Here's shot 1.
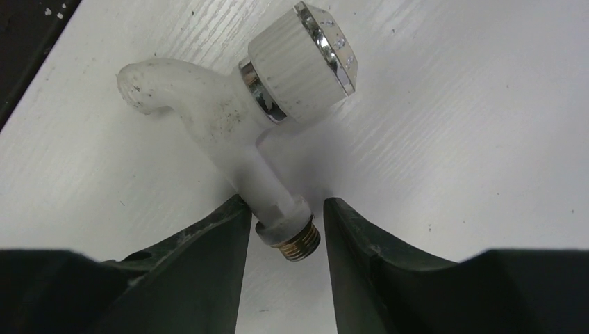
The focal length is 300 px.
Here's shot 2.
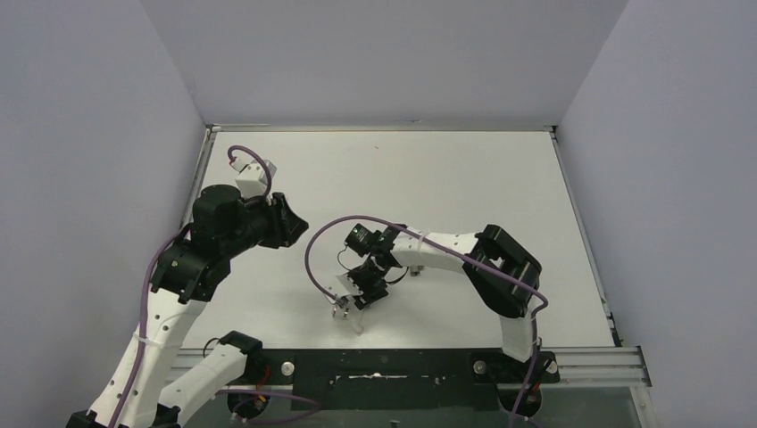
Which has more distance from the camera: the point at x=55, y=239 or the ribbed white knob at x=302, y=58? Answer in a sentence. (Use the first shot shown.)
Between the ribbed white knob at x=302, y=58 and the point at x=55, y=239, the more distant from the lens is the point at x=55, y=239.
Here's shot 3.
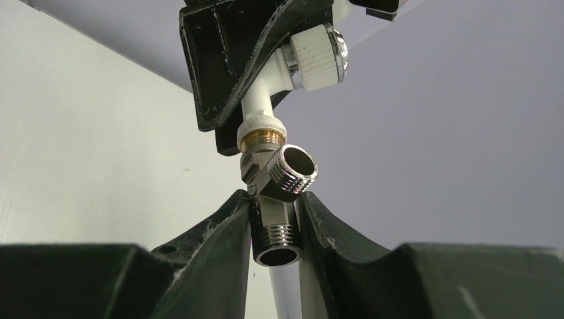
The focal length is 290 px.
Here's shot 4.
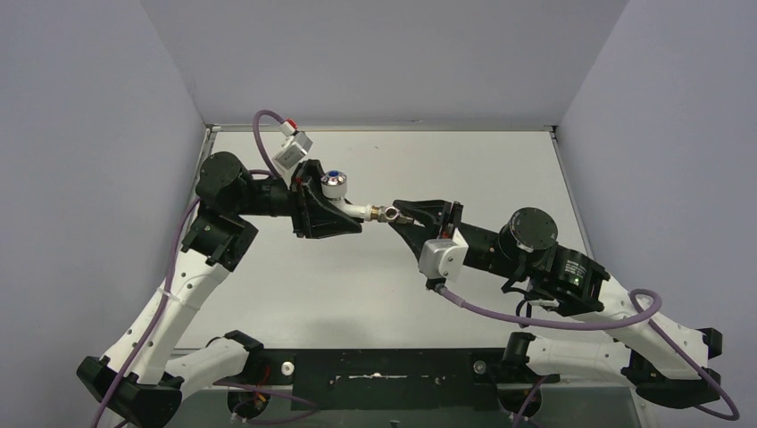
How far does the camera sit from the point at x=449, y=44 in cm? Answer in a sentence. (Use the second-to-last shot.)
As far as I can tell, the point at x=449, y=44 is 69.6 cm from the camera.
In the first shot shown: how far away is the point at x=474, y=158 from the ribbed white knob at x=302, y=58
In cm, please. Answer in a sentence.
The straight-line distance between the ribbed white knob at x=302, y=58 and the point at x=474, y=158 is 10.6 cm.
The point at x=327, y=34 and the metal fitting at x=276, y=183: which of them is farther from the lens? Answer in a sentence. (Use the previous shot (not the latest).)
As for the point at x=327, y=34 and the metal fitting at x=276, y=183, the farther away is the point at x=327, y=34.
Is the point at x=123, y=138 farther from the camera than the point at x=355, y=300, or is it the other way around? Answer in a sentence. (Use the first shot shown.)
Seen from the camera, of the point at x=123, y=138 and the point at x=355, y=300 the further one is the point at x=123, y=138.
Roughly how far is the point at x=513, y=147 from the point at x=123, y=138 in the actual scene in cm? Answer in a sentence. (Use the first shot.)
The vector from the point at x=513, y=147 to the point at x=123, y=138 has a length of 18.9 cm.
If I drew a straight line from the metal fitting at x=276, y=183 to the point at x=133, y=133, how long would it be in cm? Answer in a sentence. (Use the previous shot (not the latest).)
A straight line from the metal fitting at x=276, y=183 to the point at x=133, y=133 would be 60.0 cm long.
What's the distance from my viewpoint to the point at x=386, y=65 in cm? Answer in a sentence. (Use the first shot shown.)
From where the picture was taken, the point at x=386, y=65 is about 13.4 cm away.
